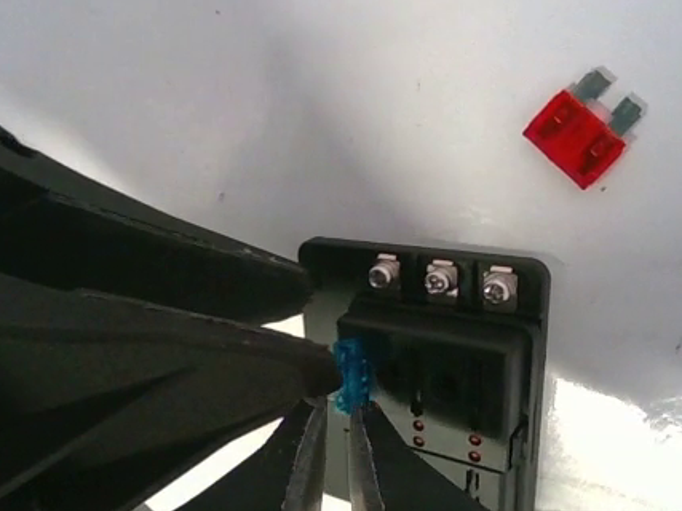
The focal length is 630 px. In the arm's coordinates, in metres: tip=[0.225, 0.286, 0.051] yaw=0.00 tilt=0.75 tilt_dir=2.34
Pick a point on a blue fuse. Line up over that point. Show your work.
Blue fuse: pixel (352, 360)
Spot straight below the gripper: (347, 396)
Offset right in the picture ≈ 0.000 m
Offset up in the picture ≈ 0.009 m
Picture right, in the arm's axes = (cos(yaw), sin(yaw)) = (cos(0.00), sin(0.00)) = (1.000, 0.000)
Picture up, in the arm's axes = (-sin(yaw), cos(yaw)) = (0.000, 1.000)
Move = offset right * picture right + offset up * picture up = 0.000 * (1.000, 0.000) + 0.009 * (0.000, 1.000) = (0.000, 0.009) m
Goal = tip + move = (0.225, 0.286) + (0.000, 0.009) = (0.225, 0.295) m
Length of the move = sqrt(0.000^2 + 0.009^2) = 0.009 m
Lined up already (within 0.02 m)? 0.009 < 0.02, so yes
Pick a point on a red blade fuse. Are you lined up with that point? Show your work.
Red blade fuse: pixel (583, 141)
Spot straight below the gripper: (347, 396)
Offset right in the picture ≈ 0.044 m
Offset up in the picture ≈ 0.061 m
Picture right, in the arm's axes = (cos(yaw), sin(yaw)) = (cos(0.00), sin(0.00)) = (1.000, 0.000)
Picture up, in the arm's axes = (-sin(yaw), cos(yaw)) = (0.000, 1.000)
Move = offset right * picture right + offset up * picture up = 0.044 * (1.000, 0.000) + 0.061 * (0.000, 1.000) = (0.044, 0.061) m
Goal = tip + move = (0.225, 0.286) + (0.044, 0.061) = (0.269, 0.347) m
Length of the move = sqrt(0.044^2 + 0.061^2) = 0.075 m
Lined up (within 0.02 m)? 0.075 >= 0.02, so no
